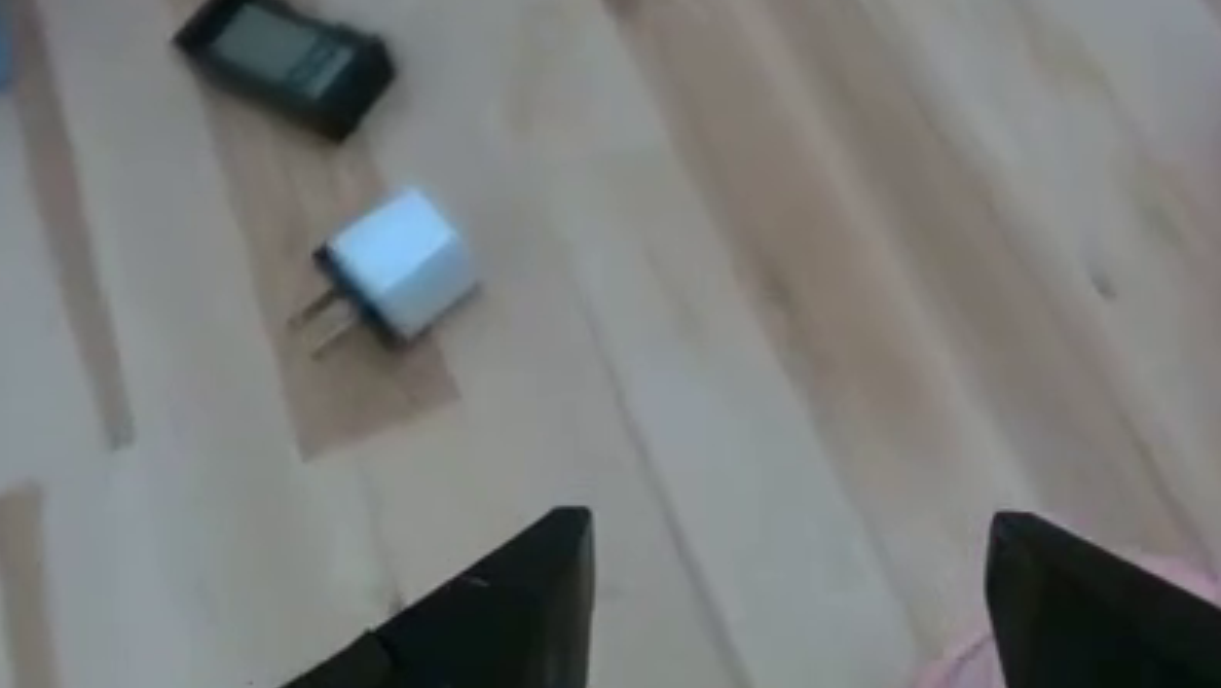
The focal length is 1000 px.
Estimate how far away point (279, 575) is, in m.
0.268
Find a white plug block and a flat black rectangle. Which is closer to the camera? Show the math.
White plug block: pixel (396, 269), depth ≈ 26.7 cm
Flat black rectangle: pixel (282, 57), depth ≈ 31.5 cm
Compare the depths: 26.7 < 31.5
Closer: white plug block
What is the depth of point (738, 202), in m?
0.302
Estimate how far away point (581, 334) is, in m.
0.289
